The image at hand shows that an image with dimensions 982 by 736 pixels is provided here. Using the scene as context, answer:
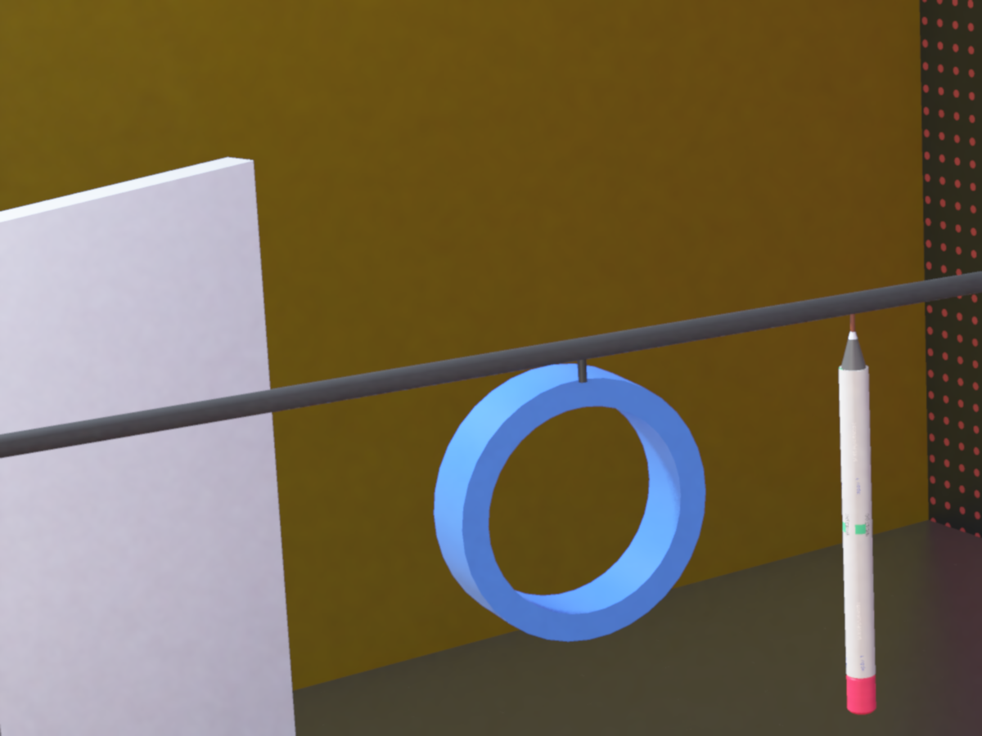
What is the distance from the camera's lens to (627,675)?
4.503 metres

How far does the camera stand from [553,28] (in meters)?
4.550

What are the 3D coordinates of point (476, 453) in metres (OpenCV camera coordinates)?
(-0.005, 0.030, 1.060)

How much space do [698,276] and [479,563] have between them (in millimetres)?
3739

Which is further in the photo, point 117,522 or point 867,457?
point 117,522

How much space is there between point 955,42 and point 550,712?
4.285ft

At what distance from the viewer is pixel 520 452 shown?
183.44 inches

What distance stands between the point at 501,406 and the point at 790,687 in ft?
11.181

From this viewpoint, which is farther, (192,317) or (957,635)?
(957,635)

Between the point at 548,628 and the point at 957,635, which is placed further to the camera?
the point at 957,635

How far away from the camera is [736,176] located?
4.789 meters

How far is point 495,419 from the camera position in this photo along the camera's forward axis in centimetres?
106.4

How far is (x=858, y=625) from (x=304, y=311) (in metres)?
3.299

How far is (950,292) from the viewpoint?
112.2cm

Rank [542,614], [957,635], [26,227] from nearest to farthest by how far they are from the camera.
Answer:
1. [542,614]
2. [26,227]
3. [957,635]

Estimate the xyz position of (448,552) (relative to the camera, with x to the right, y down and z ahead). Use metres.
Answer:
(-0.015, 0.065, 1.079)

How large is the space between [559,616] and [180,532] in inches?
23.72

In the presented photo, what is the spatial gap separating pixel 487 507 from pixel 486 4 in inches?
136.38

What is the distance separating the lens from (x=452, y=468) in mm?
1071

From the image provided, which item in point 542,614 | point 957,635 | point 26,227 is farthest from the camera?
point 957,635

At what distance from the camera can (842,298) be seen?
3.621 ft

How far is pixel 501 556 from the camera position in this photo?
4676 millimetres

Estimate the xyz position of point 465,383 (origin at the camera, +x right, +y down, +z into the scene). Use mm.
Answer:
(-39, 23, 4581)
